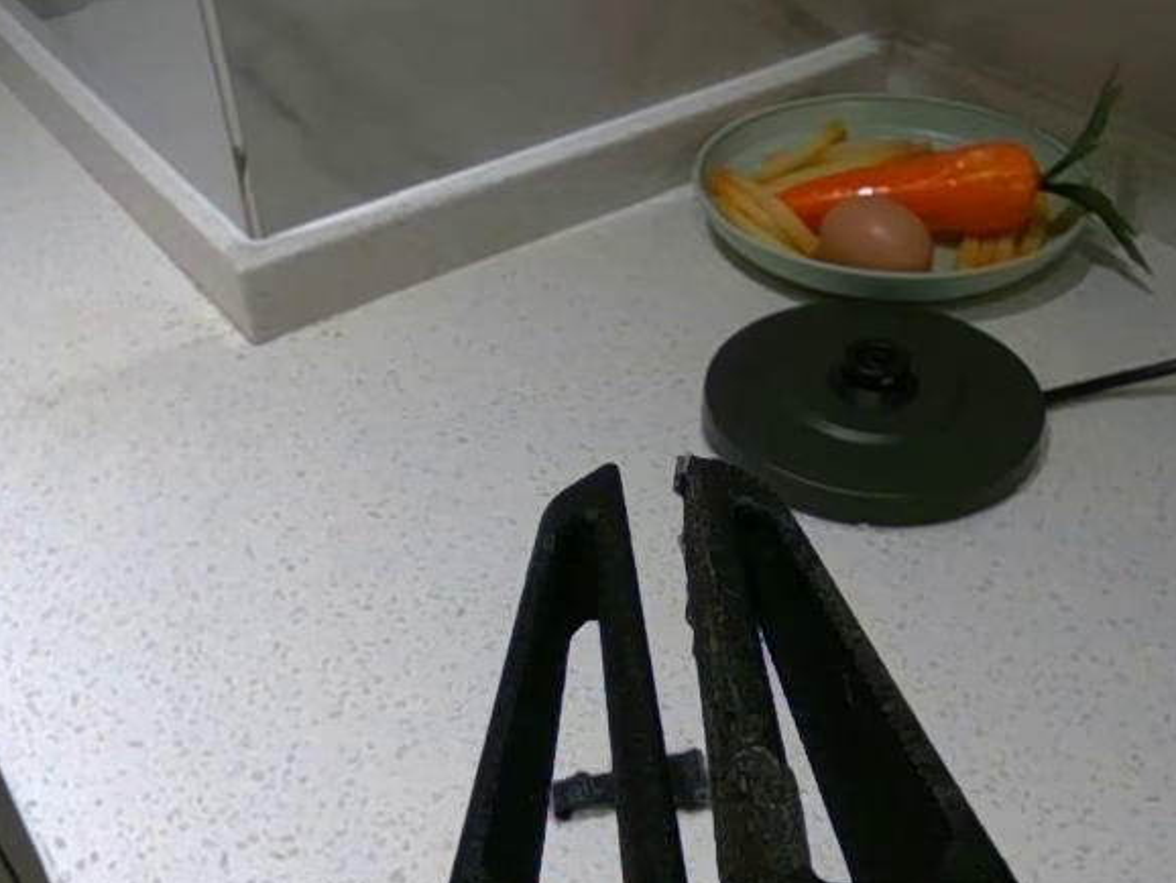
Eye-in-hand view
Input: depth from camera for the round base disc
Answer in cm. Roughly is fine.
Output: Approximately 55 cm.
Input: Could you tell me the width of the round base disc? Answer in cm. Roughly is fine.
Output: Probably around 14 cm.
